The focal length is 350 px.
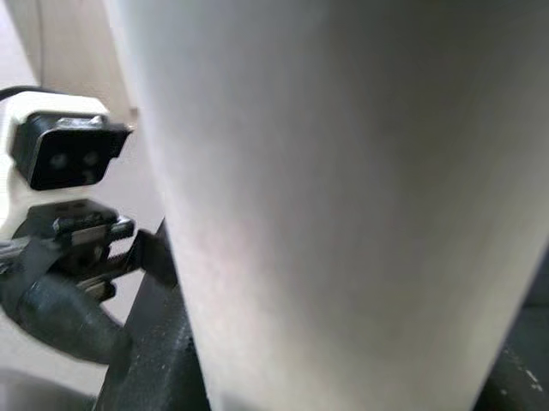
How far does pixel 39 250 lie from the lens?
0.523ft

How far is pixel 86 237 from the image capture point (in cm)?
17.6

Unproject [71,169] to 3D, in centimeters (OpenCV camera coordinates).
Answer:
(-10.2, -1.7, 17.1)

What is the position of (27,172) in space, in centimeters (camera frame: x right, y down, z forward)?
(-11.3, -1.4, 15.7)

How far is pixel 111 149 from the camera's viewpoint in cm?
19.1

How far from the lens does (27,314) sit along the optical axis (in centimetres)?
14.9

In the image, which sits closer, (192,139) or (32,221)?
(192,139)

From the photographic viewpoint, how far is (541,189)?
0.042 metres

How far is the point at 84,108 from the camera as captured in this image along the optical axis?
166mm

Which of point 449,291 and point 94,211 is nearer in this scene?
point 449,291

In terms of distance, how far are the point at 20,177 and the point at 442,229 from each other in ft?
0.608

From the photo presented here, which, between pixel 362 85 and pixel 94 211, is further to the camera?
pixel 94 211

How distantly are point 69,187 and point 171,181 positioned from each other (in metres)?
0.157

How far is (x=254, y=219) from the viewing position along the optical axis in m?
0.046

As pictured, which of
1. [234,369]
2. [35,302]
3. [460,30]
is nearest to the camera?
[460,30]

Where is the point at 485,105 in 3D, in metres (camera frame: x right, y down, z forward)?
(0.023, -0.011, 0.037)

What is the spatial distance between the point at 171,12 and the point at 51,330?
0.156 meters

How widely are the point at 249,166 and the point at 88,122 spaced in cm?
15.4

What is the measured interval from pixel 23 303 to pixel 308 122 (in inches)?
6.63

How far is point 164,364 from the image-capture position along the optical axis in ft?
0.200

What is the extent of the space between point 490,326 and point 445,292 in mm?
15

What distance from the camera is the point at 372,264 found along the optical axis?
4.6 centimetres

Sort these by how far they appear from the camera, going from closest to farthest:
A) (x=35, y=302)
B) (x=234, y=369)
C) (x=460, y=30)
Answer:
(x=460, y=30) < (x=234, y=369) < (x=35, y=302)
